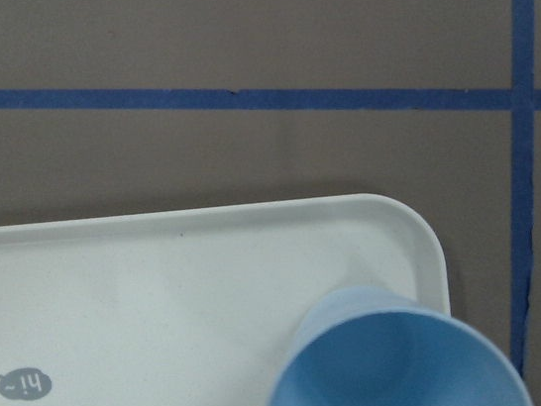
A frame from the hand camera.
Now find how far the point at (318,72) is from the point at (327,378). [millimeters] 142 millimeters.
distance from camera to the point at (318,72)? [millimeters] 216 millimeters.
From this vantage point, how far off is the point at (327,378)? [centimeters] 21.2 centimeters.
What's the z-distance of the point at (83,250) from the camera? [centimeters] 22.2 centimeters.
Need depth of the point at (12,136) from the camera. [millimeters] 227 millimeters.
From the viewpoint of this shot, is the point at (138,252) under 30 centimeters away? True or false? True.
